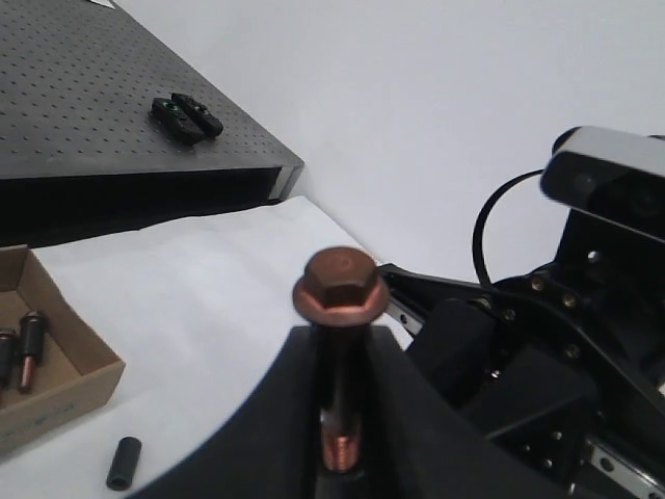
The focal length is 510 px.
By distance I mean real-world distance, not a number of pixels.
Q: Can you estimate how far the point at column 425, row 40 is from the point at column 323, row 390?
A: Approx. 77 cm
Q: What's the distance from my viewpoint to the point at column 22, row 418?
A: Approx. 34 cm
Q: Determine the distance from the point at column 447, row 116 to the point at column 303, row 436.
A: Approx. 76 cm
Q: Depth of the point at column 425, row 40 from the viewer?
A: Approx. 79 cm
